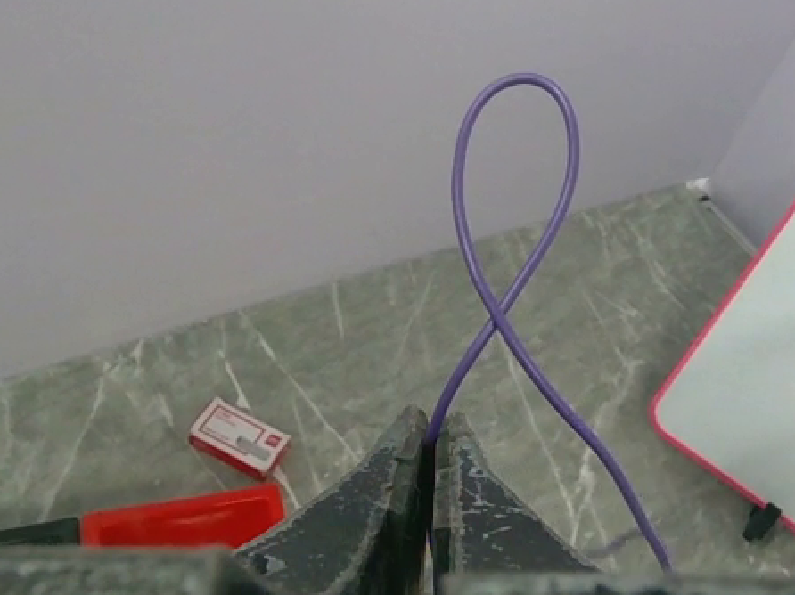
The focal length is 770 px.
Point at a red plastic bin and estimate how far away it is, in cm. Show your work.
Location: (209, 521)
Endpoints: (82, 543), (285, 510)
Size in pixels = sqrt((285 - 82)^2 + (543 - 510)^2) = 206 px
Physical size ≈ 12.0 cm
Distance from the camera = focal length * physical size / size in pixels = 770 * 12.0 / 206 = 44.9 cm
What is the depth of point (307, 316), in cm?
69.4
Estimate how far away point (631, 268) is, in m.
0.834
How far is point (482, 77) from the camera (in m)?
0.627
